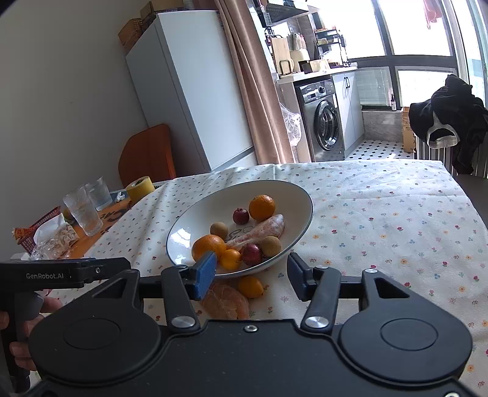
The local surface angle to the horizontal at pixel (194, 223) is 42°.
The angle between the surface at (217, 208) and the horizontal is 39°.
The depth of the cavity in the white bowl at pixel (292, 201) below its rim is 1.3 inches.
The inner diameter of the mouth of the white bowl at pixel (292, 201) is 7.6 inches.
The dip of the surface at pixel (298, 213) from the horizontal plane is 36°.
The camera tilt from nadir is 63°.
